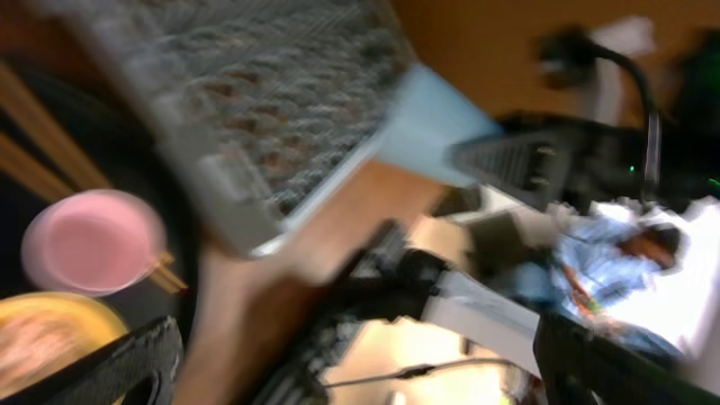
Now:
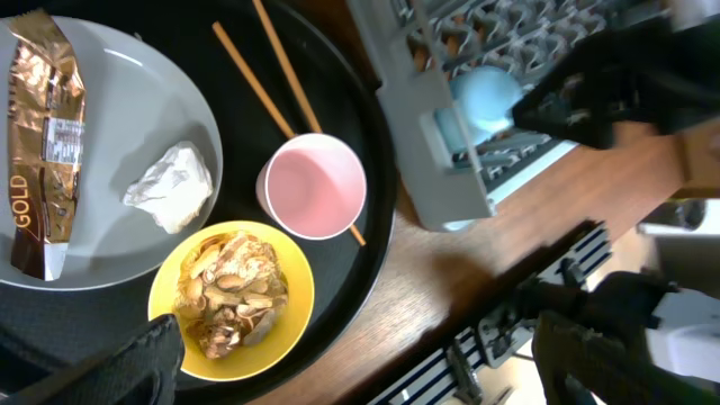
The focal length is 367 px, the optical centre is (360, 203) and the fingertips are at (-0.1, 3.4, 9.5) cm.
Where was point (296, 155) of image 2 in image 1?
[75, 218]
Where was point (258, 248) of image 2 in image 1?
[55, 321]
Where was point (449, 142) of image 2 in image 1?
[233, 180]
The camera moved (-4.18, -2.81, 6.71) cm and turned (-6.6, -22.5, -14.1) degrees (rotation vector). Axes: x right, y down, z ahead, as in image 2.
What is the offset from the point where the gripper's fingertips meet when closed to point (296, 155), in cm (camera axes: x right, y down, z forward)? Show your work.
In image 1: (75, 218)
Lens distortion: small, but the point shifts too little to triangulate reliably
Estimated depth ≈ 29.8 cm
Right of the camera = (x - centre x) · depth / focal length = (296 - 360) · 29.8 / 367 = -5.2 cm
Down from the camera = (y - centre y) · depth / focal length = (155 - 203) · 29.8 / 367 = -3.9 cm
From the fingertips = (right, down, depth) - fingertips = (-5.2, -3.9, 29.8) - (-0.1, 3.4, 9.5) = (-5.1, -7.3, 20.3) cm
Between the fingers? no
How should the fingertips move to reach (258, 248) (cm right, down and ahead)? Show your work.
In image 1: (55, 321)
Lens distortion: small
With the camera's turn undone = (55, 321) rotated by (6.6, 22.5, 14.1) degrees = (239, 212)
Shift in y = 212 - 248 = -36 px
Pixels from centre = 212 - 203 = 9 px
Depth = (focal length · move down - pixels from centre · move ahead) / shift = (367 · (-2.81) - 9 · 6.71) / (-36) = (-1031.27 - 60.39) / (-36) = -1091.66 / (-36) = 30.3 cm
Right of the camera = (x - centre x) · depth / focal length = (258 - 360) · 30.3 / 367 = -8.4 cm
Down from the camera = (y - centre y) · depth / focal length = (248 - 203) · 30.3 / 367 = 3.7 cm
From the fingertips = (right, down, depth) - fingertips = (-8.4, 3.7, 30.3) - (-0.1, 3.4, 9.5) = (-8.3, 0.3, 20.8) cm
Between the fingers? no
